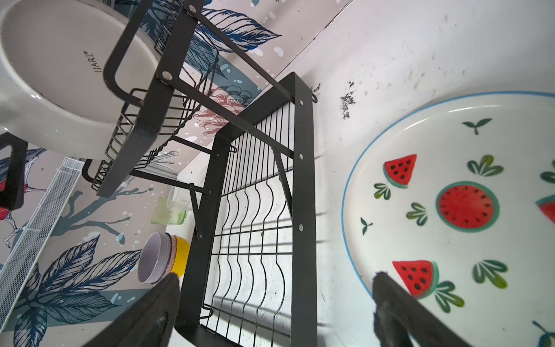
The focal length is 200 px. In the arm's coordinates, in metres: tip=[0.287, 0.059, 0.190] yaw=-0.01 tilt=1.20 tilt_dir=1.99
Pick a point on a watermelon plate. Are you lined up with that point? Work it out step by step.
Watermelon plate: pixel (465, 135)
Going straight down, the gripper lands at: (392, 288)
Offset right in the image ≈ 0.101 m
Offset up in the image ≈ 0.115 m
Image right, in the arm's axes = (cos(yaw), sin(yaw)) = (cos(-0.01), sin(-0.01)) = (1.000, -0.010)
Image up, in the arm's axes = (-sin(yaw), cos(yaw)) = (0.010, 1.000)
Move = offset right × image right + offset up × image up = 0.101 × (1.000, -0.010) + 0.115 × (0.010, 1.000) = (0.102, 0.114) m
Target = tip + move = (0.287, 0.059) + (0.102, 0.114) = (0.389, 0.173) m
Distance to move = √(0.102² + 0.114²) = 0.153 m
Lined up (within 0.02 m)? 0.153 ≥ 0.02, so no
